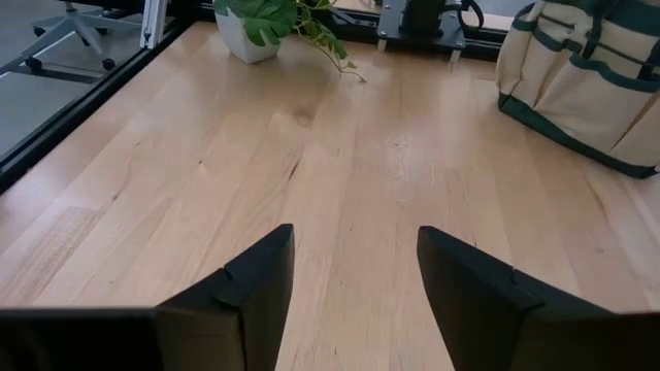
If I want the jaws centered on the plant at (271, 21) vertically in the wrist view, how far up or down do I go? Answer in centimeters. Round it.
9 centimeters up.
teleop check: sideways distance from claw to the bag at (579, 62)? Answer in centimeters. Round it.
22 centimeters to the right.
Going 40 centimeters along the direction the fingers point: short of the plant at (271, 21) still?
No.
